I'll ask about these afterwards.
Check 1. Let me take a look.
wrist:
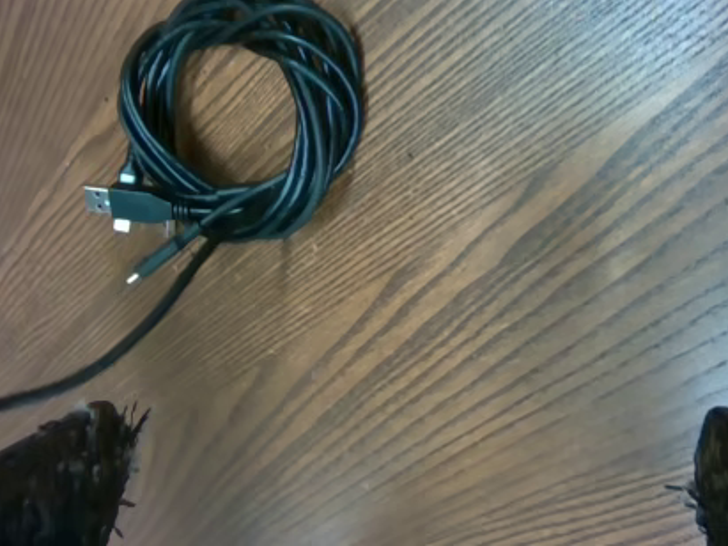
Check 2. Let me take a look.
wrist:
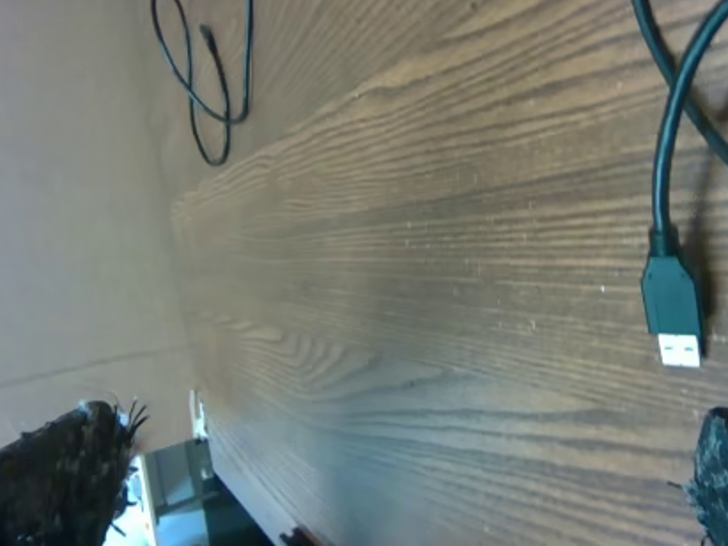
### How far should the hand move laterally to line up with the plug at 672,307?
Right 7.5 centimeters

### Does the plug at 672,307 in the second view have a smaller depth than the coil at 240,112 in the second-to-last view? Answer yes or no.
Yes

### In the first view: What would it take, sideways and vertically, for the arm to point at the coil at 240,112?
Left 8.5 centimeters; up 0.8 centimeters

